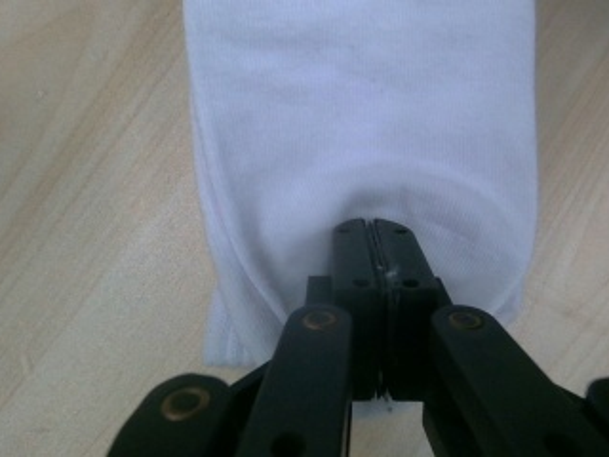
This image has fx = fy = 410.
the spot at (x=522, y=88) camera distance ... 11.5 cm.
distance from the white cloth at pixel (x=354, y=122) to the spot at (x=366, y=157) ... 1.0 cm.
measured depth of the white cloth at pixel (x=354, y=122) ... 10.9 cm.
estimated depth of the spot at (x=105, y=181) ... 11.9 cm.
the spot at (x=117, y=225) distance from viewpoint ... 11.9 cm.
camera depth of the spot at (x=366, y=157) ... 10.8 cm.
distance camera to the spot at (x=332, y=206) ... 10.6 cm.
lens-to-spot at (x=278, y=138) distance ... 10.8 cm.
